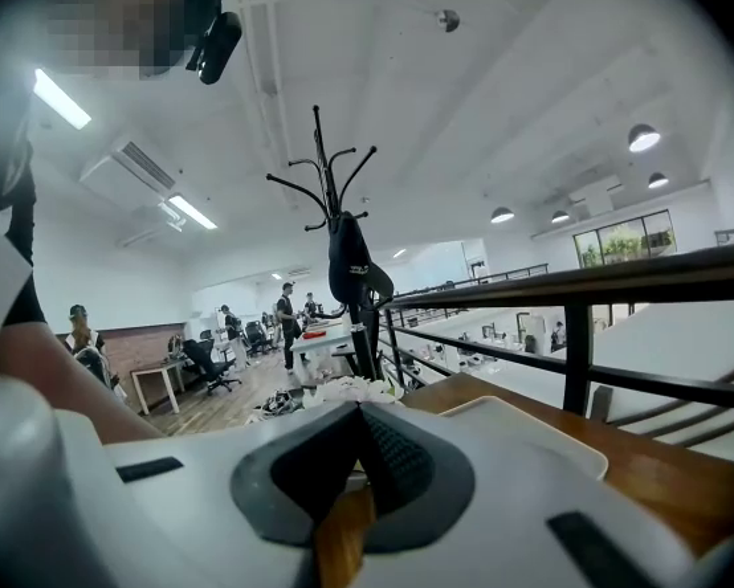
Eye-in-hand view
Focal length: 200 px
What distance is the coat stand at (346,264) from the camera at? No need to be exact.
2 ft.
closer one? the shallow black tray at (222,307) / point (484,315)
I'd need a view that shows the shallow black tray, and this one doesn't.
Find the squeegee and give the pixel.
I don't see the squeegee anywhere in the frame.
